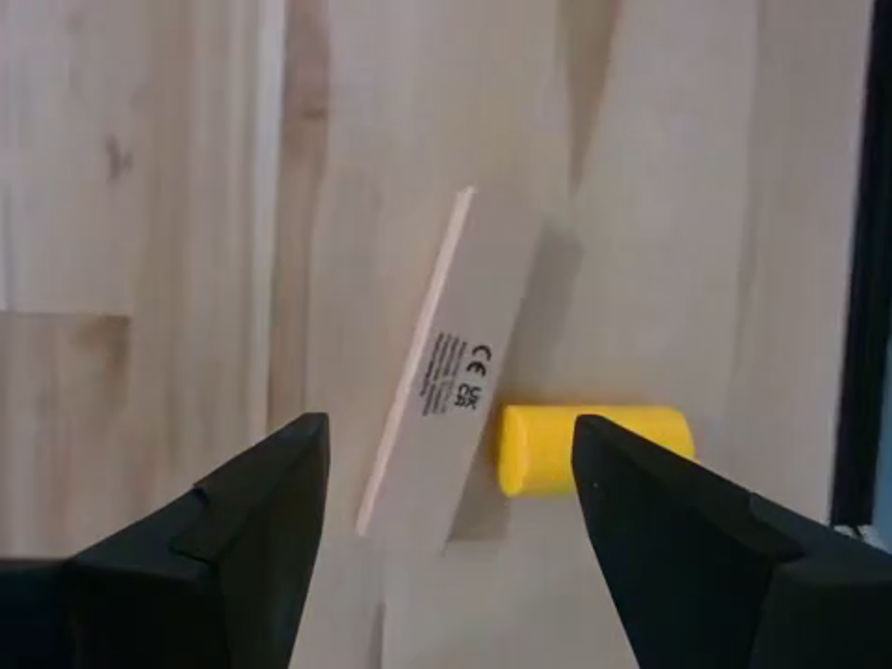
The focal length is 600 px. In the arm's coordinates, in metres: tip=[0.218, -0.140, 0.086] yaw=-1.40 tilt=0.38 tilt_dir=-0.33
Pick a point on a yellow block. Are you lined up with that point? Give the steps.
Yellow block: at (537, 426)
Spot straight below the gripper: (383, 390)
Gap right in the image: about 0.049 m
Gap up in the image: about -0.011 m
Image right, in the arm's axes = (cos(yaw), sin(yaw)) = (cos(-1.40), sin(-1.40)) = (0.170, -0.985)
Image up, in the arm's axes = (-sin(yaw), cos(yaw)) = (0.985, 0.170)
Move = gap right * image right + gap up * image up = 0.049 * (0.170, -0.985) + (-0.011) * (0.985, 0.170) = (-0.003, -0.050) m
Target = tip + move = (0.218, -0.140) + (-0.003, -0.050) = (0.215, -0.190) m
Length of the move = sqrt((-0.003)^2 + (-0.050)^2) = 0.050 m
Lined up (within 0.02 m)? 0.050 >= 0.02, so no
